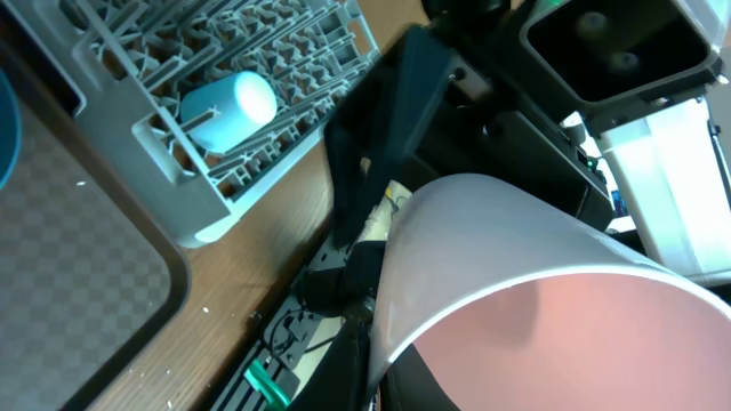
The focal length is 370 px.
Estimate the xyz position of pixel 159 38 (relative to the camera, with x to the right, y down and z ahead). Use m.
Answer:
(-0.234, -0.188, 0.412)

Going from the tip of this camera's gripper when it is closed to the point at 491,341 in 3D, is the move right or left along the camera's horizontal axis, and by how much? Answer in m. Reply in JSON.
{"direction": "right", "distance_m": 0.042}

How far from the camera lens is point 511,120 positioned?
0.148 metres

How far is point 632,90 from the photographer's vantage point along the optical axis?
0.128 m

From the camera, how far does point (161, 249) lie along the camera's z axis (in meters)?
0.374

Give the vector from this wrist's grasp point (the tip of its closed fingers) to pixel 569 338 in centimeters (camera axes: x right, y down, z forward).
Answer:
(6.3, 0.7, 1.8)

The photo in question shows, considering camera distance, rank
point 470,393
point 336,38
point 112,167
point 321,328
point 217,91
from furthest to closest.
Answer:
point 336,38 > point 321,328 > point 217,91 > point 112,167 > point 470,393

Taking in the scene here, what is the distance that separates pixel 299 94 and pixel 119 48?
329 mm

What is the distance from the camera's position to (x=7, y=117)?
263mm

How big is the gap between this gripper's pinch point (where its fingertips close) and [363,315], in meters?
0.338

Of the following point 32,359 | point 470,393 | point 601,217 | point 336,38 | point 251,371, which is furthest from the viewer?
point 336,38

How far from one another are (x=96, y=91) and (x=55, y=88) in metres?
0.042

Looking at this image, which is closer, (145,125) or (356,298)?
(145,125)

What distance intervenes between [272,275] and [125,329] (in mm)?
189

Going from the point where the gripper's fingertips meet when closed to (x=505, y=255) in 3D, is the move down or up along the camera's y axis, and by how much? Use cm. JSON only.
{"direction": "up", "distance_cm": 2.4}

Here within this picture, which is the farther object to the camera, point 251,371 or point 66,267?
point 251,371

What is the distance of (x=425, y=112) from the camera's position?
12.4cm

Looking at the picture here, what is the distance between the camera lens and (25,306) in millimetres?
282

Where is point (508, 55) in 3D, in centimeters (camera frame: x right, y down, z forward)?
(5.5, -5.9, 14.5)

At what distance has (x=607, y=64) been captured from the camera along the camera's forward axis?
0.410 ft

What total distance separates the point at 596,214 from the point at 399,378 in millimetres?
131

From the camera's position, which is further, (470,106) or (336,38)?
(336,38)

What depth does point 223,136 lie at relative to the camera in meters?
0.400

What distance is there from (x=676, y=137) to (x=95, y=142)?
1.452 ft

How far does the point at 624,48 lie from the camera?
4.63 inches

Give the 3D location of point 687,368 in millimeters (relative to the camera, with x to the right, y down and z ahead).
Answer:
(75, 38, 86)
